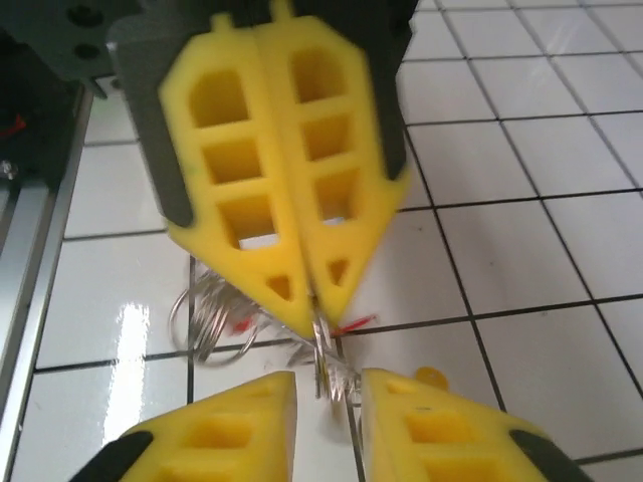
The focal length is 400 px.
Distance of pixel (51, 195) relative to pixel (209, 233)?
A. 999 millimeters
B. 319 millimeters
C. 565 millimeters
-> B
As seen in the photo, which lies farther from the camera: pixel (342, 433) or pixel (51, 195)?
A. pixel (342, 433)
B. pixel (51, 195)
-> B
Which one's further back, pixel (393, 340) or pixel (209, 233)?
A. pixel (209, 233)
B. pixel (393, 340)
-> B
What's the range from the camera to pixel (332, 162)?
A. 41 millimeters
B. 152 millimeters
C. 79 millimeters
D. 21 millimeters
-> C
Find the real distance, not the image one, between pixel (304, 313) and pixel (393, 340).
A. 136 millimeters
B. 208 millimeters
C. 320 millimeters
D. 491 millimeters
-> B
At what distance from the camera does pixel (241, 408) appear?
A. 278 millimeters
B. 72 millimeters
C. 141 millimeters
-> B
